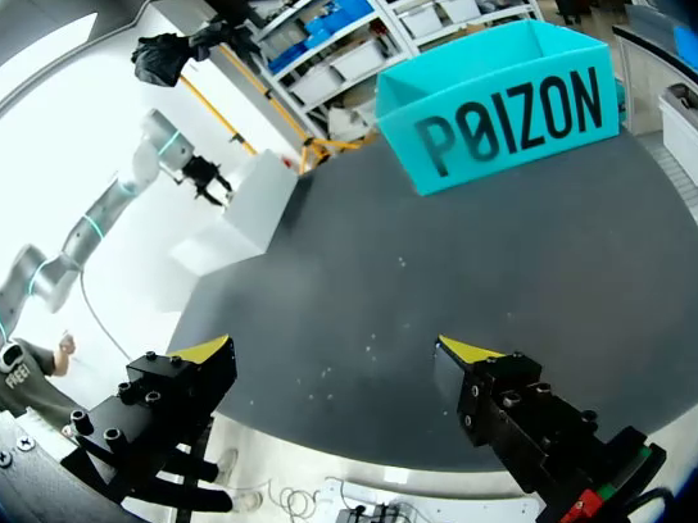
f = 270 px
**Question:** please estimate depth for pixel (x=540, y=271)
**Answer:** 0.251 m.

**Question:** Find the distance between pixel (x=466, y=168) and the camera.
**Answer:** 0.371 m.

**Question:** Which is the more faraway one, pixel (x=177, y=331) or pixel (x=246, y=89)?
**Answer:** Pixel (x=246, y=89).

